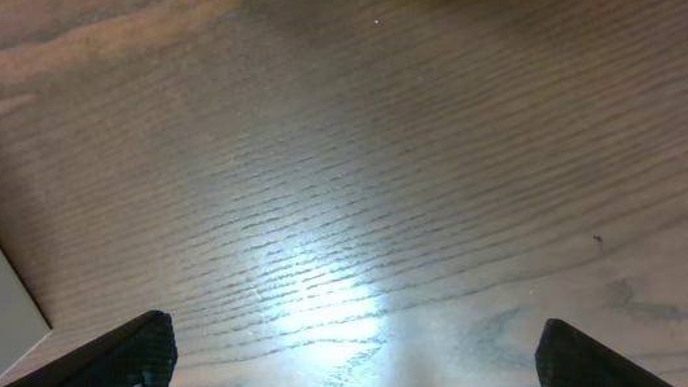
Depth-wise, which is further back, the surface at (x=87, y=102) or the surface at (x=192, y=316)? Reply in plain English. The surface at (x=192, y=316) is more distant.
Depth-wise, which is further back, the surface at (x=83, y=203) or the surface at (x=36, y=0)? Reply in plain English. The surface at (x=83, y=203) is more distant.
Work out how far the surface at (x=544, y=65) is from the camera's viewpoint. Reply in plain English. I'd say 7.2 inches.
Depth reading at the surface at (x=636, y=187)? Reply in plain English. Close to 7.7 inches.
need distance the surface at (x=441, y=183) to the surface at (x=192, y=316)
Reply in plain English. approx 5.9 inches
